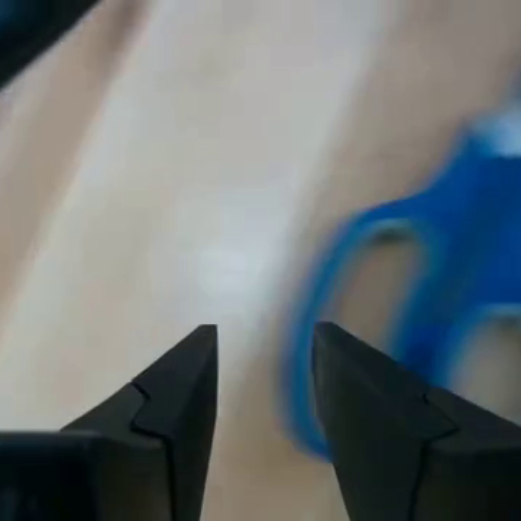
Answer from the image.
**From the wrist camera view, how far is the blue-handled scissors from the fingertips? [inches] No need to be exact. Say it as you would aloud.**
three inches

